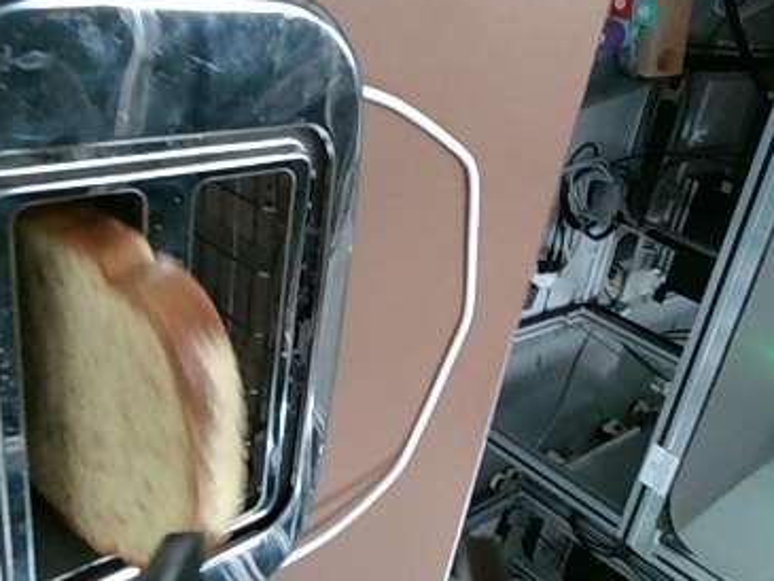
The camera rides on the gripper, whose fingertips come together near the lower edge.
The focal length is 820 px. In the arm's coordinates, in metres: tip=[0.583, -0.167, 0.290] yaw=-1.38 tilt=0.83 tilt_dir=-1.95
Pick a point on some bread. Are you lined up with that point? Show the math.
Bread: pixel (134, 395)
Where the gripper would land, going straight down: (189, 444)
Offset right in the image: about -0.002 m
Offset up in the image: about 0.005 m
Image right, in the arm's axes = (cos(yaw), sin(yaw)) = (cos(-1.38), sin(-1.38)) = (0.190, -0.982)
Image up, in the arm's axes = (-sin(yaw), cos(yaw)) = (0.982, 0.190)
Move = offset right * image right + offset up * image up = -0.002 * (0.190, -0.982) + 0.005 * (0.982, 0.190) = (0.005, 0.003) m
Target = tip + move = (0.583, -0.167) + (0.005, 0.003) = (0.588, -0.164) m
Distance to move = sqrt(0.005^2 + 0.003^2) = 0.006 m
Lined up (within 0.02 m)? 0.006 < 0.02, so yes
